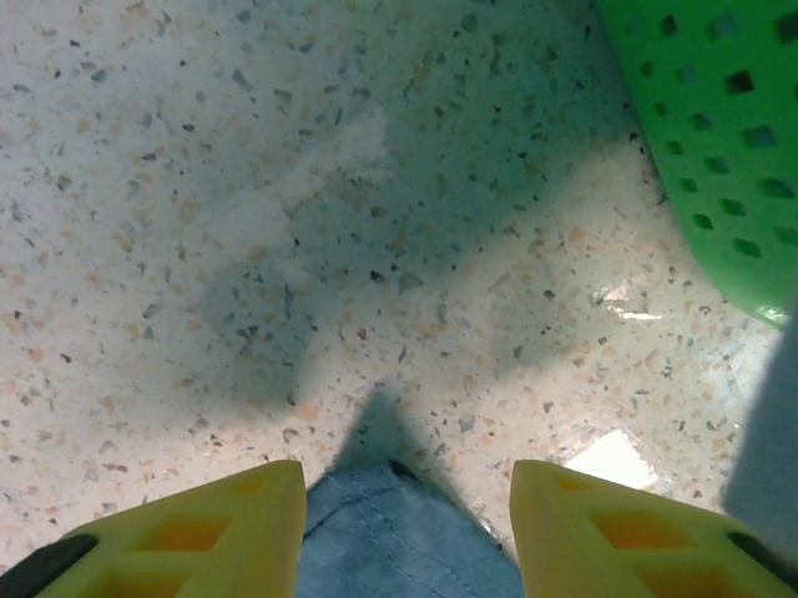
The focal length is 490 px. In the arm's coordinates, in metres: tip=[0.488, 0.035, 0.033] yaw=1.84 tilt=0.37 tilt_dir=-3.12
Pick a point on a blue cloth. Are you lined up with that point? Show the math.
Blue cloth: at (383, 538)
Going straight down, the gripper lands at: (400, 446)
Offset right in the picture ≈ -0.004 m
Offset up in the picture ≈ -0.023 m
Picture right, in the arm's axes = (cos(yaw), sin(yaw)) = (cos(1.84), sin(1.84)) = (-0.266, 0.964)
Picture up, in the arm's axes = (-sin(yaw), cos(yaw)) = (-0.964, -0.266)
Move = offset right × picture right + offset up × picture up = -0.004 × (-0.266, 0.964) + (-0.023) × (-0.964, -0.266) = (0.023, 0.002) m
New position = tip + move = (0.488, 0.035) + (0.023, 0.002) = (0.511, 0.037) m
Length of the move = √(0.023² + 0.002²) = 0.023 m
Lined up (within 0.02 m)? 0.023 ≥ 0.02, so no
